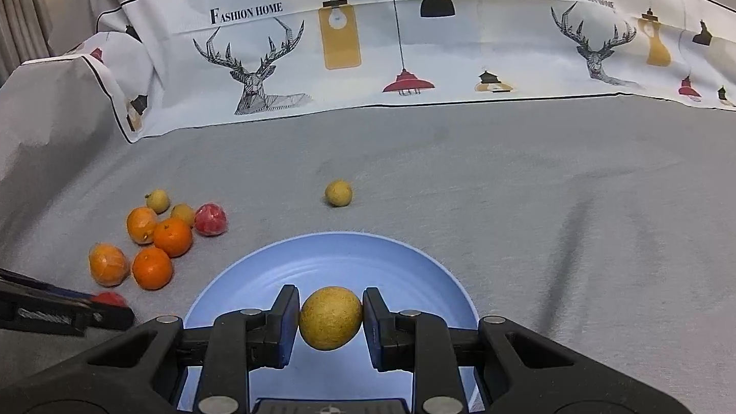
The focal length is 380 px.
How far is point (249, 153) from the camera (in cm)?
48.1
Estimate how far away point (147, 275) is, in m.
0.30
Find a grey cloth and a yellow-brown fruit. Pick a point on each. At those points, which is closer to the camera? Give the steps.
Grey cloth: at (538, 196), depth ≈ 34.1 cm
Yellow-brown fruit: at (330, 318), depth ≈ 12.9 cm
Compare the depths: 12.9 < 34.1
Closer: yellow-brown fruit
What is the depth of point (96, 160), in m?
0.49
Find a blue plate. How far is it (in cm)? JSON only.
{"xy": [386, 261], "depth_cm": 28.7}
